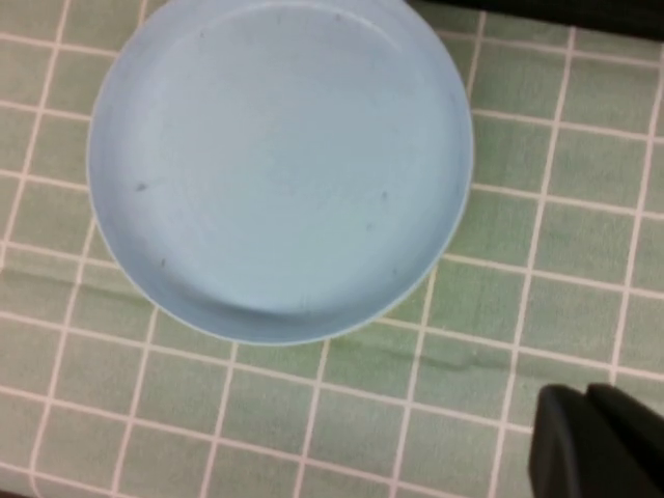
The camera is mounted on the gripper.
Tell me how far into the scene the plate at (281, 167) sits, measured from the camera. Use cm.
37.1 cm.
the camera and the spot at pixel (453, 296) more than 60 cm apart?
No.
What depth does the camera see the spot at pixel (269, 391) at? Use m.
0.370 m.
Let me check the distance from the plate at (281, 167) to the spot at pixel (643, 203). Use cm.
20.7 cm.
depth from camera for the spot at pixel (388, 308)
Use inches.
12.9 in.
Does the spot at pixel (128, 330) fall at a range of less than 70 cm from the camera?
Yes.
